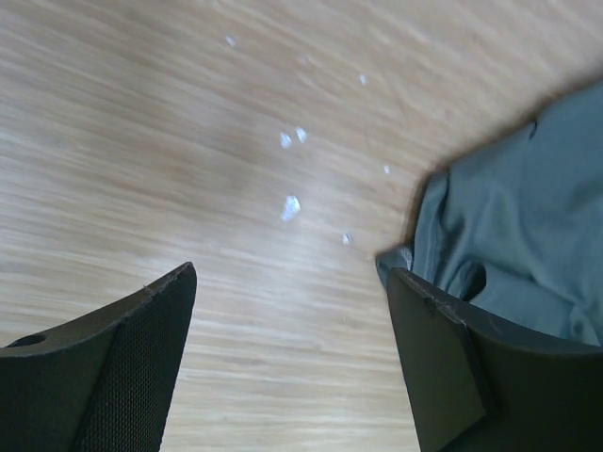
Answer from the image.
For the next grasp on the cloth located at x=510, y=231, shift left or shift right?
right
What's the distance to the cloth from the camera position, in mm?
283
